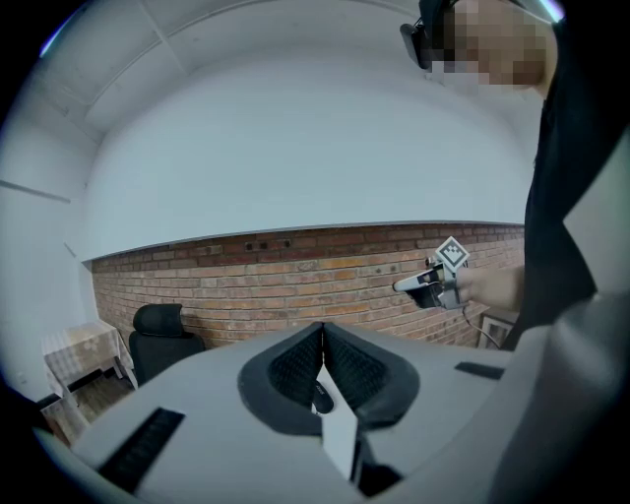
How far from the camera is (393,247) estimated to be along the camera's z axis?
73.9 centimetres

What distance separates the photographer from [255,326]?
694mm

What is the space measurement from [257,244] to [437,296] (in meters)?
0.736

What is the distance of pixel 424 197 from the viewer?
609 millimetres

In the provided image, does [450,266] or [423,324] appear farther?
[423,324]

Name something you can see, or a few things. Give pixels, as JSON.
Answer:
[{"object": "case", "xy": [322, 399]}]

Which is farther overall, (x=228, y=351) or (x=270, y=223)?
(x=270, y=223)

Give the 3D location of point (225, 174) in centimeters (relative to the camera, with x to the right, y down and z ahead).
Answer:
(-41.4, -35.0, 57.2)

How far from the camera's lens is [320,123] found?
0.596m

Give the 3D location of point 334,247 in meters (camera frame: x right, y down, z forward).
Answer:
(0.086, -0.018, 0.727)

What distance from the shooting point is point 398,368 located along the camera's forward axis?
49mm

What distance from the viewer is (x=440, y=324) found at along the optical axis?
0.735m

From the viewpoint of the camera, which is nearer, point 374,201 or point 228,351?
point 228,351

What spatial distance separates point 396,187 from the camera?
1.976ft

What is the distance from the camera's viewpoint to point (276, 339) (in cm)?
7.9

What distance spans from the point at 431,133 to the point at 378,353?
3.836 feet

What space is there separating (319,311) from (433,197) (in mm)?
820

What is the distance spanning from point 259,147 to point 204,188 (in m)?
0.321
